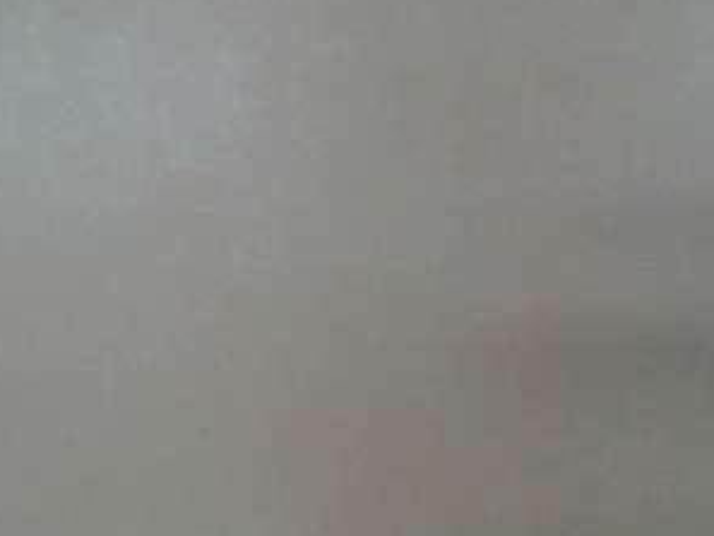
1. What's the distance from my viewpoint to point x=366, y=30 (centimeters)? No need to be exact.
59
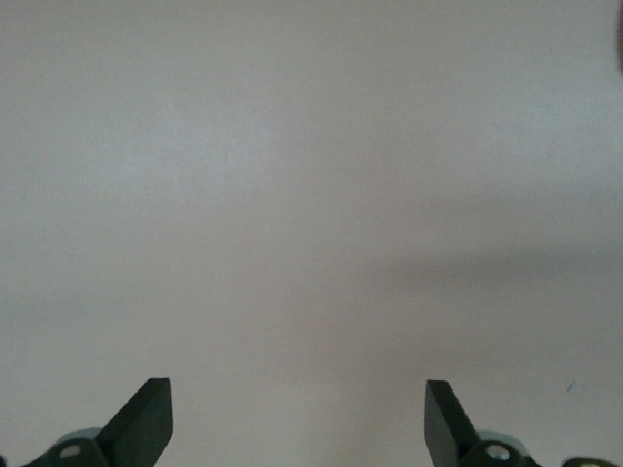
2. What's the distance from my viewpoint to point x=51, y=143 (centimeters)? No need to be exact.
60
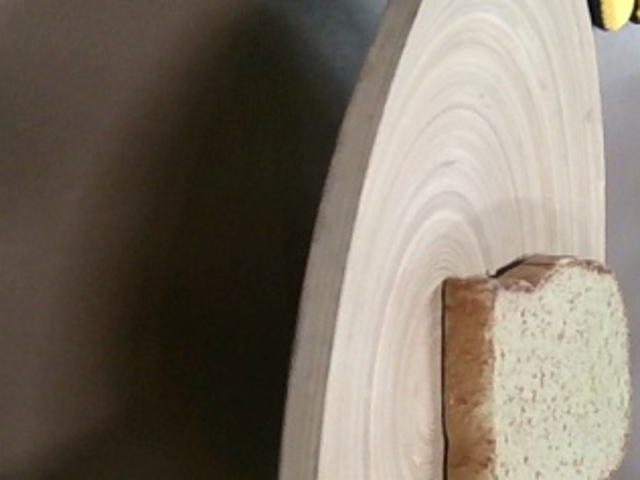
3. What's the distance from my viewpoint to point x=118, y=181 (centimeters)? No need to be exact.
19
